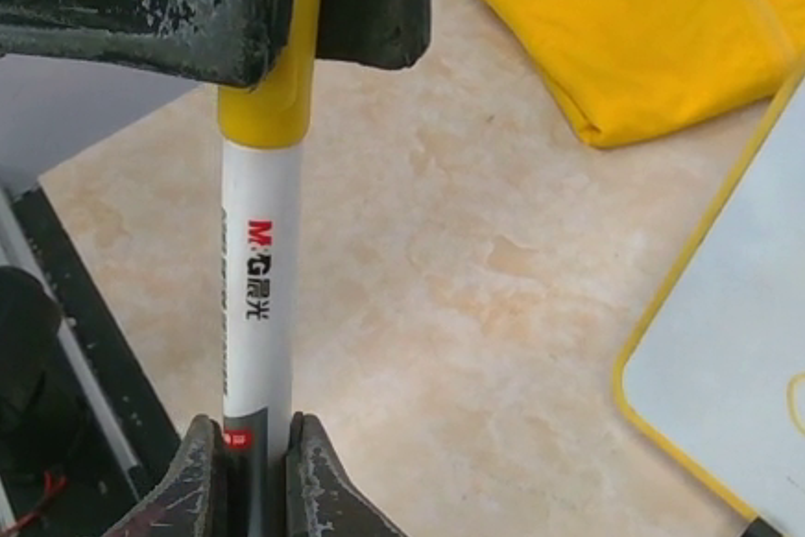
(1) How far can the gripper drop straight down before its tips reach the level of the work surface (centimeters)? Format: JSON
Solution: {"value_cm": 29.7}
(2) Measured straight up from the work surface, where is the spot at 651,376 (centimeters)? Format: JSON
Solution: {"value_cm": 4.2}
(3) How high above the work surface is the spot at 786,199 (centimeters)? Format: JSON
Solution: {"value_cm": 13.1}
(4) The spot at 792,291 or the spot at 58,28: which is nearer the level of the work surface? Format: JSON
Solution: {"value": "spot at 792,291"}
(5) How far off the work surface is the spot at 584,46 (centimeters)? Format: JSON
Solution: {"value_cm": 3.1}
